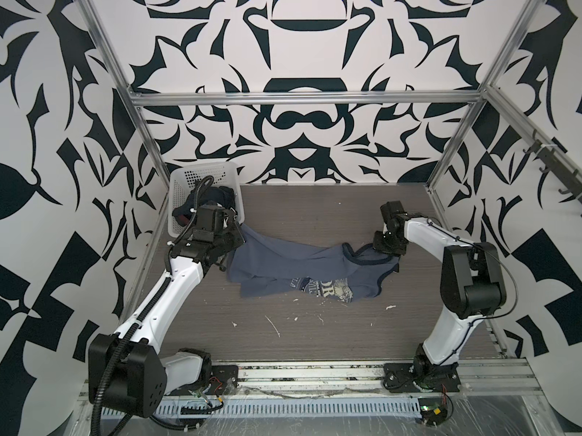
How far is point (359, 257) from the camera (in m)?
0.970
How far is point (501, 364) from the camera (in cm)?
78.9
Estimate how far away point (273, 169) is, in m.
1.224
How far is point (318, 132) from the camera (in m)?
1.086
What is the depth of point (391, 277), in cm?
94.7
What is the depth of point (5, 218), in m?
0.541
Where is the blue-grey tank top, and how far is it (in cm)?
(259, 264), 90.0 cm
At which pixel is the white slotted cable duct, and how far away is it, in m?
(321, 404), 0.716 m
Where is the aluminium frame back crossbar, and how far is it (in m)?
(135, 99), 0.945 m
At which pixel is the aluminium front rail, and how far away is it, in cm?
(510, 380), 76.6 cm
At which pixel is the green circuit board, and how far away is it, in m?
(434, 410), 0.711 m
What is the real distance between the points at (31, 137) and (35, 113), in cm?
5.6
